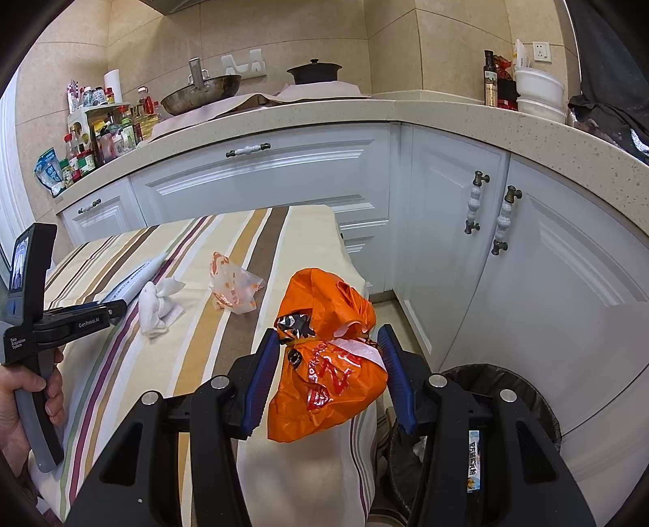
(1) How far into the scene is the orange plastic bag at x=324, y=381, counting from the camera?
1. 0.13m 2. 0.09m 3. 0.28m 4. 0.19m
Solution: 2
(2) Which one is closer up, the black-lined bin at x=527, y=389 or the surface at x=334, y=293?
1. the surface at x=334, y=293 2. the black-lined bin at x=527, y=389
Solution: 1
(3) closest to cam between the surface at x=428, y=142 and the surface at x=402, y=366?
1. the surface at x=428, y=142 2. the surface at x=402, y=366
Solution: 2
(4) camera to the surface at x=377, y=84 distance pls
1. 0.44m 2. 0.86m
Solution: 2
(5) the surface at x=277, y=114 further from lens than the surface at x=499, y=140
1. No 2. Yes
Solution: 2
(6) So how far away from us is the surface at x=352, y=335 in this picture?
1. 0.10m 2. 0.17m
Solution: 1
